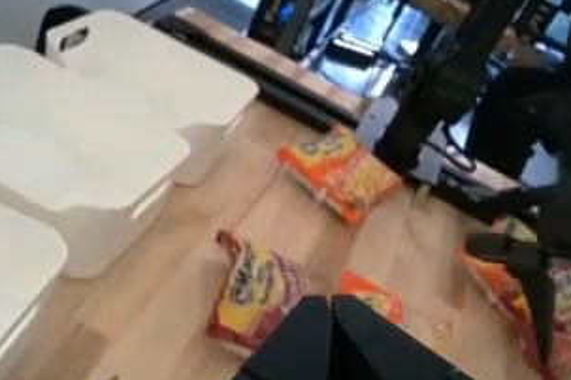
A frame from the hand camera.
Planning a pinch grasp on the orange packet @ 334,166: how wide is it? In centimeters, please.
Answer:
The width across the orange packet @ 334,166 works out to 10.6 cm.
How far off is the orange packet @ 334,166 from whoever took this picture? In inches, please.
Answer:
The range from the camera to the orange packet @ 334,166 is 27.6 in.
